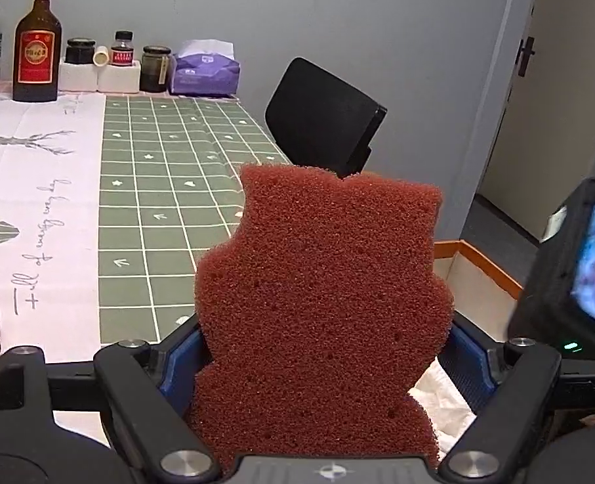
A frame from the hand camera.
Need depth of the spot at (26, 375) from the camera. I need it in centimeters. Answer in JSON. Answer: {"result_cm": 8.2}
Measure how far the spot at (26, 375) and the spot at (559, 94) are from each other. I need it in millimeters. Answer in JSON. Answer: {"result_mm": 2768}
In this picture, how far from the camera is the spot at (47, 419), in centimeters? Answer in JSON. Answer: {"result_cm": 7.0}
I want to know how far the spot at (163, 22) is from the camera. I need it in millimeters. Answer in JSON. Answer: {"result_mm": 1002}
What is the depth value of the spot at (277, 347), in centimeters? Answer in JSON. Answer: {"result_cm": 11.1}
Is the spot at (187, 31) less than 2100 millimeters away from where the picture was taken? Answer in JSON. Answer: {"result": true}
